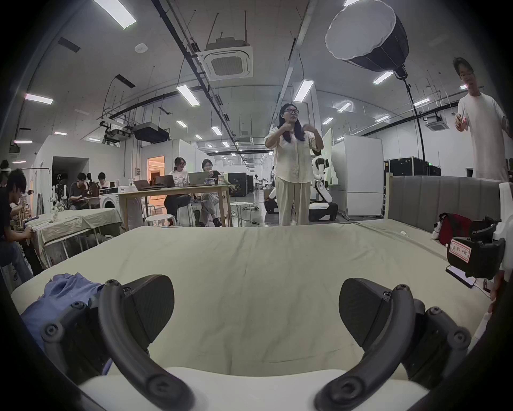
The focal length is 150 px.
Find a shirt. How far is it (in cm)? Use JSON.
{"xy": [292, 159], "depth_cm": 139.3}
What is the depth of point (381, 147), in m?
2.421
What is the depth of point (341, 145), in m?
2.839
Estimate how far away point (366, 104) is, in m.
5.072
